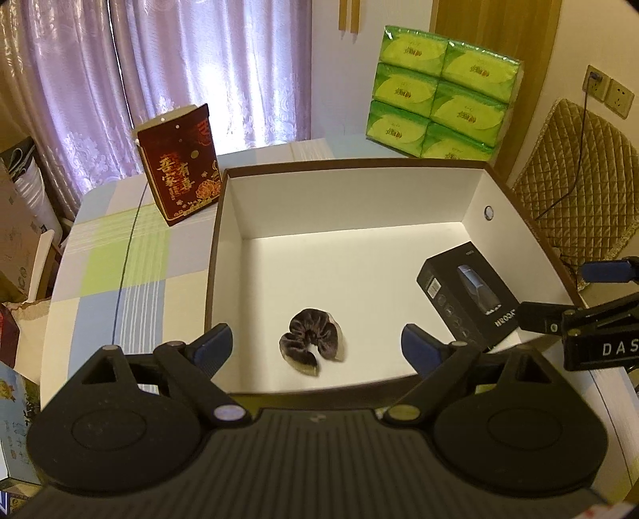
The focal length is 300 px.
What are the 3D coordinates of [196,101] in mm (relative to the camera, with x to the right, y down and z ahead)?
(-543, -691, 1132)

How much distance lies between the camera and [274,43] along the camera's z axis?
1.021 metres

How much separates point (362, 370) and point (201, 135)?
344 millimetres

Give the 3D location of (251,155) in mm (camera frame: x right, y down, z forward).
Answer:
(-129, -194, 545)

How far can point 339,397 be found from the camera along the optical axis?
174 millimetres

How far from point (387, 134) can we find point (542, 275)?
40.7 centimetres

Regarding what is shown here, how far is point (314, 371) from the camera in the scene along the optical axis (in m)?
0.276

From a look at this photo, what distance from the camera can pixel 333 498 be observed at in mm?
37

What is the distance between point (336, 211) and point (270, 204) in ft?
0.283

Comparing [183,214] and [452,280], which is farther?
[183,214]

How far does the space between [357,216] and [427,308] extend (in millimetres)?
151

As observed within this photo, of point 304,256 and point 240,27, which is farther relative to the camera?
point 240,27

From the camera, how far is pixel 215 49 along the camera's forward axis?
980 millimetres

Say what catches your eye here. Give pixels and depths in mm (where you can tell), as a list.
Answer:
- box (320,393): 165 mm
- carton (467,304): 289 mm
- checked bench (120,256): 373 mm
- scrunchie (310,346)
- red bag (180,164): 350 mm

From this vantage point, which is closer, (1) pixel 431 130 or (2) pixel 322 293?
(2) pixel 322 293

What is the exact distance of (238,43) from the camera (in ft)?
3.235

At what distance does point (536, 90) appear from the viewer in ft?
2.072

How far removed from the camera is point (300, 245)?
0.394 meters
